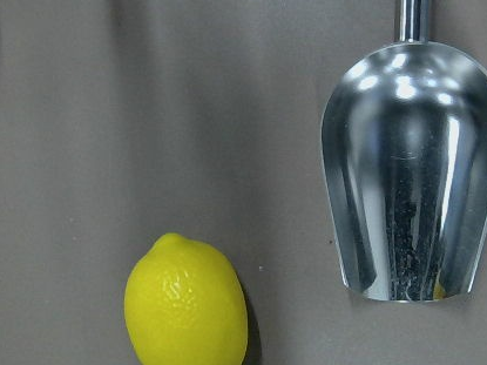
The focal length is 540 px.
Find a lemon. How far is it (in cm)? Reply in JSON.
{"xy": [185, 310], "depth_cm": 27.6}
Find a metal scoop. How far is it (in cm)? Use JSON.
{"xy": [414, 119], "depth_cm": 28.4}
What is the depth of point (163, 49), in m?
0.345
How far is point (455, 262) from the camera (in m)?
0.301
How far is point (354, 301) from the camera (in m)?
0.329
